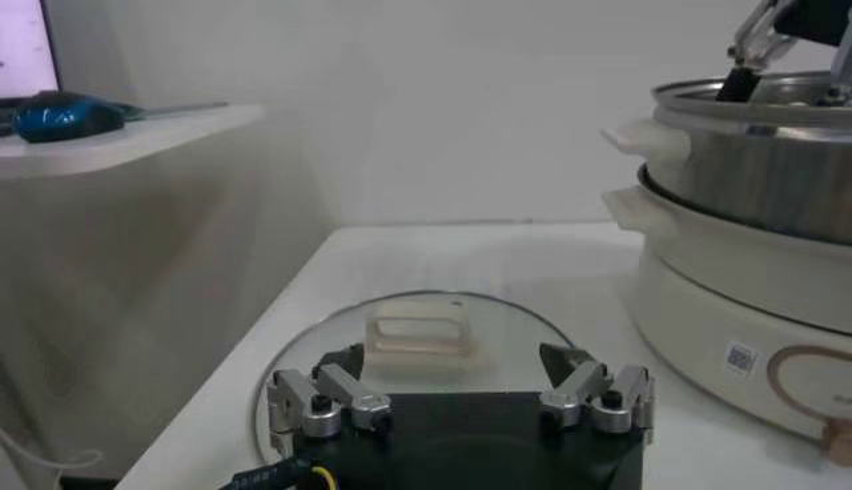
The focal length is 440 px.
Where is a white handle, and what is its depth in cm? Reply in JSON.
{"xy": [646, 139], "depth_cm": 31.6}
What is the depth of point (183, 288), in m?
0.82
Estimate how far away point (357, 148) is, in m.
0.69
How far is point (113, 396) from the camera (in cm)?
95.7
